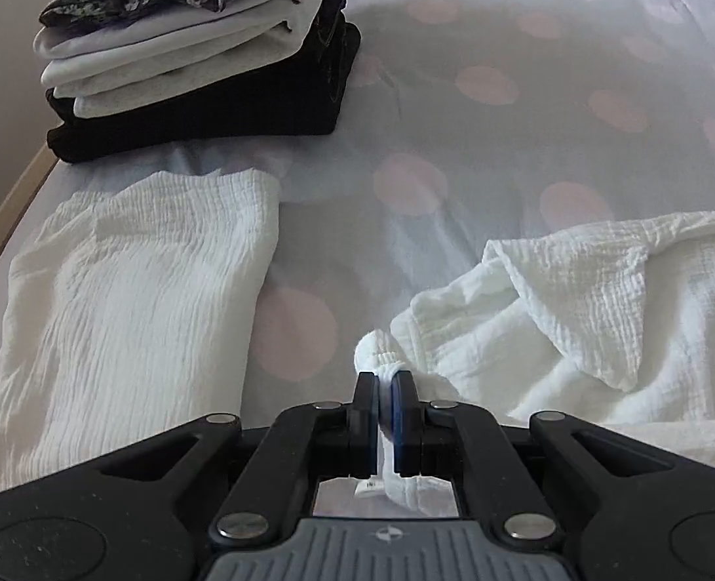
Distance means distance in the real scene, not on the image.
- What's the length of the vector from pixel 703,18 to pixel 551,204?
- Roughly 61.0 cm.
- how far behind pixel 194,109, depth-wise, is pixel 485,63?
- Roughly 7.6 cm.
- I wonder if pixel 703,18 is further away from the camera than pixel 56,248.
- Yes.
